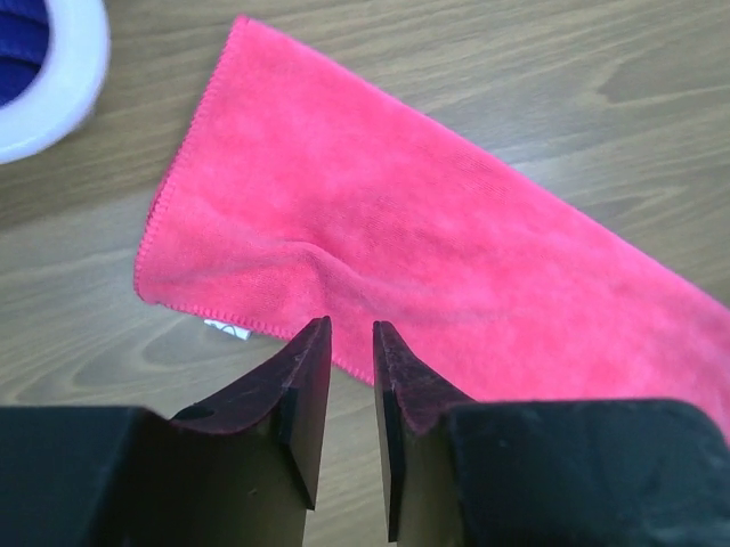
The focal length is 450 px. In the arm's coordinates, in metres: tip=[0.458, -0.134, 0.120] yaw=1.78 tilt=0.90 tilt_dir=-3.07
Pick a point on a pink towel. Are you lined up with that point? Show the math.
Pink towel: pixel (313, 198)
Spot straight below the gripper: (329, 311)
Error right in the picture: about -0.008 m
Error up in the picture: about 0.058 m
Picture right, in the arm's axes = (cos(yaw), sin(yaw)) = (cos(1.78), sin(1.78)) = (-0.208, 0.978)
Picture up, in the arm's axes = (-sin(yaw), cos(yaw)) = (-0.978, -0.208)
Move = error right * picture right + error up * picture up = -0.008 * (-0.208, 0.978) + 0.058 * (-0.978, -0.208) = (-0.055, -0.020) m
Target = tip + move = (0.458, -0.134) + (-0.055, -0.020) = (0.403, -0.154) m
Distance to move = sqrt((-0.055)^2 + (-0.020)^2) = 0.059 m
Lined up (within 0.02 m)? 0.059 >= 0.02, so no
